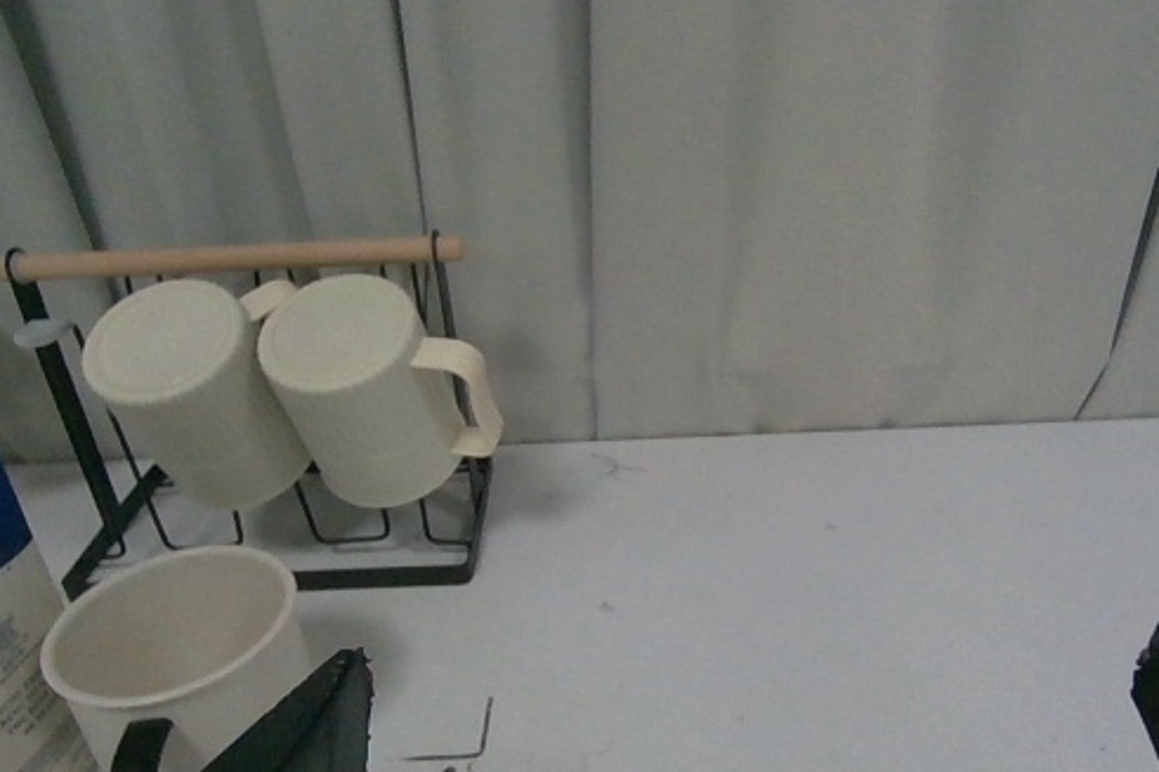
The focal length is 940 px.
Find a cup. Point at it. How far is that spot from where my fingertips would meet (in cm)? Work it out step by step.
Where the fingertips would meet: pixel (714, 654), depth ≈ 10.0 cm
Cup: pixel (359, 378), depth ≈ 42.2 cm
Forward = object depth - fingertip depth = 42.2 - 10.0 = 32.2 cm
Right of the fingertips ≈ -13.4 cm
Down from the fingertips ≈ -5.2 cm
Total distance = √(forward² + right² + down²) = √(32.2² + (-13.4)² + (-5.2)²) = 35.3 cm
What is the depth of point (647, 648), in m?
0.474
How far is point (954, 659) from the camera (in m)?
0.462
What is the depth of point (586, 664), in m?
0.463
